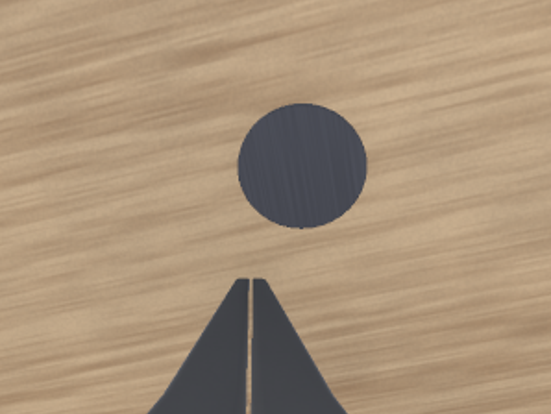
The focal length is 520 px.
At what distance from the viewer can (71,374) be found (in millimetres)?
124

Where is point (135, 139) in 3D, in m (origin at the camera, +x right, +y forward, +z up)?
(-0.028, 0.103, 0.014)

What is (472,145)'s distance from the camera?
102 mm

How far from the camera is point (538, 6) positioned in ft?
0.305

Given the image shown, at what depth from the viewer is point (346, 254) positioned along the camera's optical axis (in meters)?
0.111

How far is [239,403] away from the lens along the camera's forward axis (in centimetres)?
7.5

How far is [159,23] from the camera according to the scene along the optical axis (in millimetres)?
95

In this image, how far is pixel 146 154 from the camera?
0.342 ft

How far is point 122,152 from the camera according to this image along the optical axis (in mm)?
104
